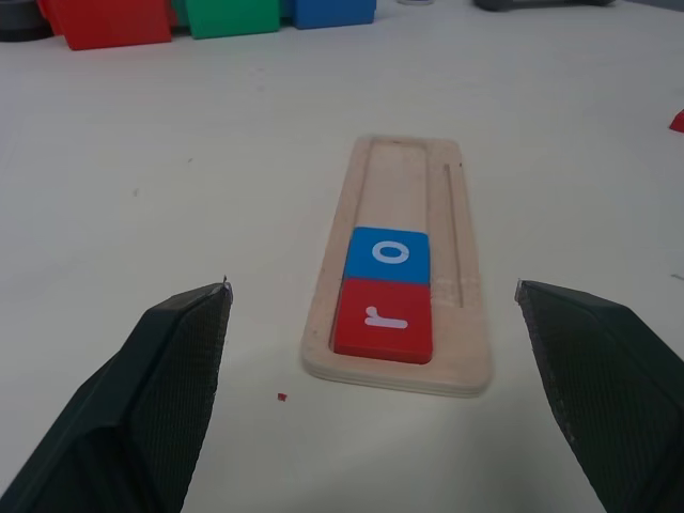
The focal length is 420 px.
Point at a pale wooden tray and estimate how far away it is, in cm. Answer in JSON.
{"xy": [401, 182], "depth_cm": 22.2}
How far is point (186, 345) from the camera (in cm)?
7.5
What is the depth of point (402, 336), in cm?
13.4
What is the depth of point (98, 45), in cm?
42.8
